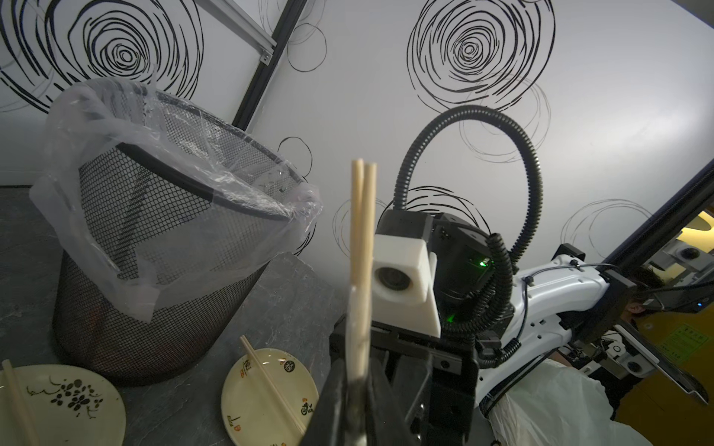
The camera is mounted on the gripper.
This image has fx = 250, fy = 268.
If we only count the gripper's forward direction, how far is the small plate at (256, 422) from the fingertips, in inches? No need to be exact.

5 inches

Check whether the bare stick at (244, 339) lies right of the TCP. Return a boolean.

false

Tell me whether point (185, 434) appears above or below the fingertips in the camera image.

below

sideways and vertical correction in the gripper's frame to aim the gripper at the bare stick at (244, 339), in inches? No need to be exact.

7 inches left and 10 inches down

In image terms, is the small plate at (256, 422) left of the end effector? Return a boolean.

true

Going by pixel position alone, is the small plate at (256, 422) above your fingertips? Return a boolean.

false

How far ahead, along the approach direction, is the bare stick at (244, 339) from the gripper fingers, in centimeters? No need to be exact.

22 centimeters

